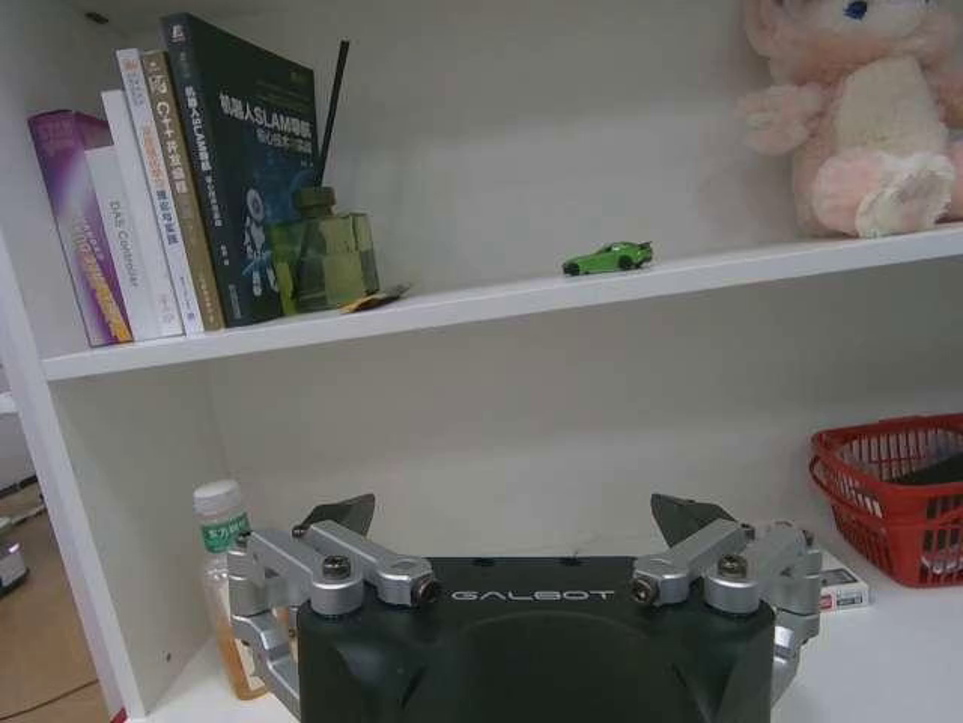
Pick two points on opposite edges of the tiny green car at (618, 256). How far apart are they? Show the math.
True span ≈ 7.6 cm
Edges: (567, 263), (652, 253)
Span in the image = √((652 - 567)² + (263 - 253)²) = 86 px
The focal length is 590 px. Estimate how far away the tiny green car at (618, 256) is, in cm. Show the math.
Depth = focal length × true span / span in the image = 590 × 7.6 / 86 = 52.1 cm
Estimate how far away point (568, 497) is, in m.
0.743
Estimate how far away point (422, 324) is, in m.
0.466
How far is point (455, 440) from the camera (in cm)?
73.5
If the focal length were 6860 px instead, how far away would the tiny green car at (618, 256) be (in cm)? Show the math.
Depth = focal length × true span / span in the image = 6860 × 7.6 / 86 = 606.2 cm
